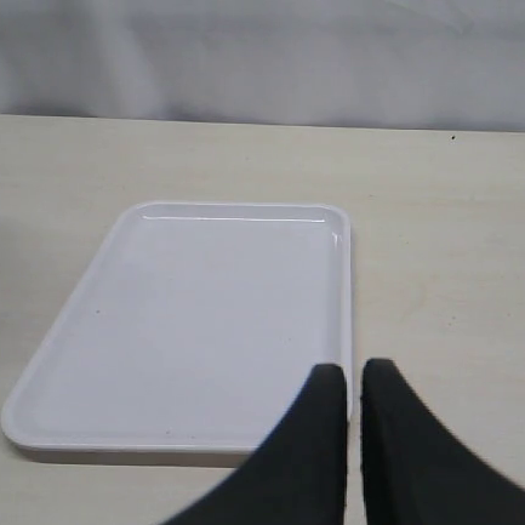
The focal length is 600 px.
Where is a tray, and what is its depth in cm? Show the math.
Pixel: (192, 331)
Endpoints: (52, 326), (350, 330)
Size in pixels = √((350 − 52)² + (330 − 326)²) = 298 px
Real size ≈ 20.0 cm
Depth = focal length × real size / size in pixels = 600 × 20.0 / 298 = 40.3 cm
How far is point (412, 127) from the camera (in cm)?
73.4
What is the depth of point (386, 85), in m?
0.705
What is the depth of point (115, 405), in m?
0.360
